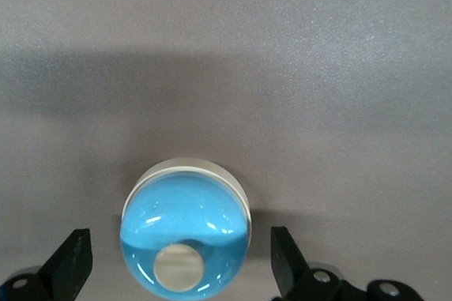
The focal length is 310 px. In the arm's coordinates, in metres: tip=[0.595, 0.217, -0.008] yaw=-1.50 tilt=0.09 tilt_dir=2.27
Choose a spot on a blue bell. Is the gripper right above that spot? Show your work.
Blue bell: pixel (185, 235)
Going straight down, the gripper lands at: (180, 233)
Error right in the image ≈ 0.008 m
Error up in the image ≈ 0.023 m
Image right, in the arm's axes = (cos(yaw), sin(yaw)) = (cos(-1.50), sin(-1.50)) = (0.071, -0.997)
Image up, in the arm's axes = (-sin(yaw), cos(yaw)) = (0.997, 0.071)
Move = error right * image right + error up * image up = 0.008 * (0.071, -0.997) + 0.023 * (0.997, 0.071) = (0.023, -0.006) m
New position = tip + move = (0.595, 0.217) + (0.023, -0.006) = (0.618, 0.211) m
Distance to move = sqrt(0.023^2 + (-0.006)^2) = 0.024 m
Lined up (within 0.02 m)? 0.024 >= 0.02, so no
